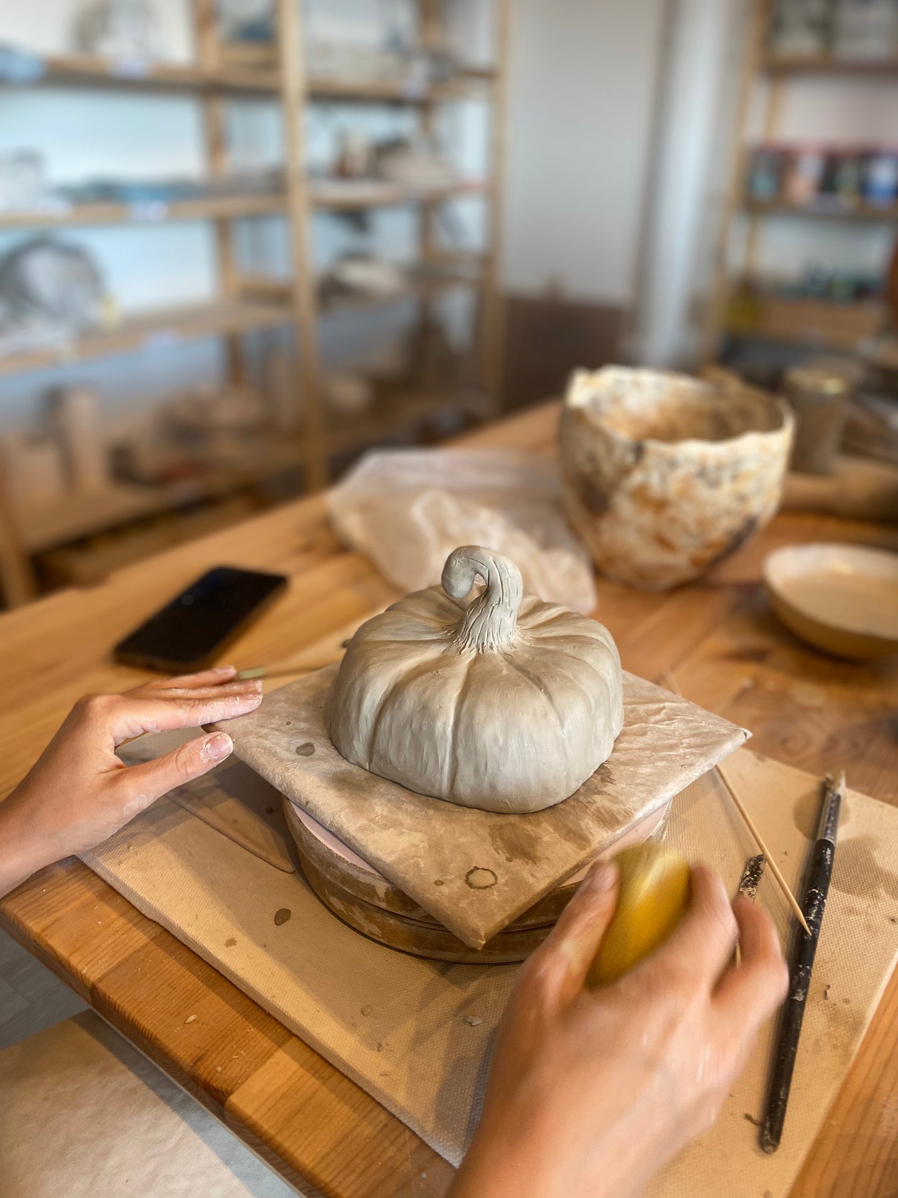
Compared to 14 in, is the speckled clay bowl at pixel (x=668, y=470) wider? no
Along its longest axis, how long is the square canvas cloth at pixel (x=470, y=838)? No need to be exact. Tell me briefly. 9 in or so.
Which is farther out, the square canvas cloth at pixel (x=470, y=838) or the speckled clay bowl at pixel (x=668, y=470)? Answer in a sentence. It's the speckled clay bowl.
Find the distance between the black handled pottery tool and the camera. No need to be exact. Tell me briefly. Roughly 21 in from the viewpoint.
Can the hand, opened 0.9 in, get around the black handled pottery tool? yes
